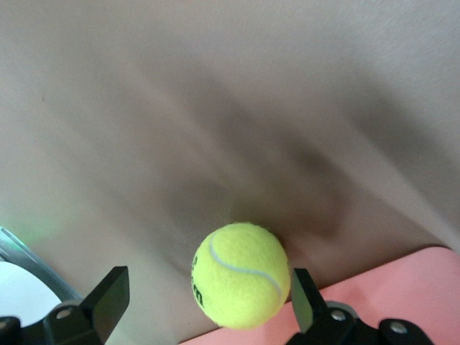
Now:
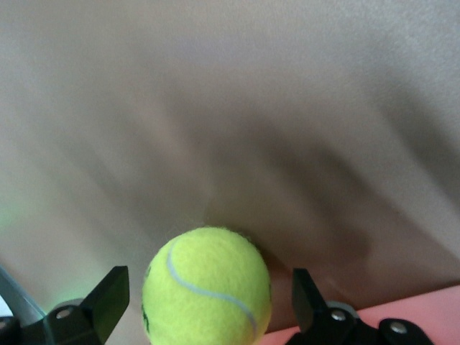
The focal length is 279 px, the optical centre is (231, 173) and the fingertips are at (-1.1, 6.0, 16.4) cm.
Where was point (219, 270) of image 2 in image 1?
[250, 254]
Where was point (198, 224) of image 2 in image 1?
[227, 221]
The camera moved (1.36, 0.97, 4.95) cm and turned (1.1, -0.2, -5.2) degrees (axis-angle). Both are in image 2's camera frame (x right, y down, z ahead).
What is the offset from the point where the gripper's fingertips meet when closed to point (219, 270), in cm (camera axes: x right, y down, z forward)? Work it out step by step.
Same point in image 1: (250, 254)
Lens distortion: small
Without the rotation = (250, 254) rotated by (-1.1, 0.2, 5.2) degrees = (243, 261)
Parallax in x = 243 - 219 = 24 px
Pixels from centre = 243 - 231 = 12 px
Depth = (focal length × move right - pixels from centre × move ahead) / parallax = (279 × 1.36 - 12 × 4.95) / 24 = (379.44 - 59.4) / 24 = 320.04 / 24 = 13.3 cm
Right of the camera = (x - centre x) × depth / focal length = (219 - 231) × 13.3 / 279 = -0.6 cm
Down from the camera = (y - centre y) × depth / focal length = (270 - 173) × 13.3 / 279 = 4.6 cm
From the fingertips = (right, down, depth) - fingertips = (-0.6, 4.6, 13.3) - (-1.1, 6.0, 16.4) = (0.5, -1.4, -3.1) cm
Would the fingertips close on that exact spot? maybe
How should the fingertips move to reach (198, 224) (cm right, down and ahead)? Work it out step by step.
Same point in image 1: (227, 221)
Lens distortion: small
Without the rotation = (227, 221) rotated by (-1.1, 0.2, 5.2) degrees = (223, 226)
Parallax in x = 223 - 198 = 25 px
Pixels from centre = 223 - 231 = -8 px
Depth = (focal length × move right - pixels from centre × move ahead) / parallax = (279 × 1.36 - (-8) × 4.95) / 25 = (379.44 - (-39.6)) / 25 = 419.04 / 25 = 16.8 cm
Right of the camera = (x - centre x) × depth / focal length = (198 - 231) × 16.8 / 279 = -2.0 cm
Down from the camera = (y - centre y) × depth / focal length = (224 - 173) × 16.8 / 279 = 3.1 cm
From the fingertips = (right, down, depth) - fingertips = (-2.0, 3.1, 16.8) - (-1.1, 6.0, 16.4) = (-0.9, -2.9, 0.4) cm
Would the fingertips close on that exact spot? no
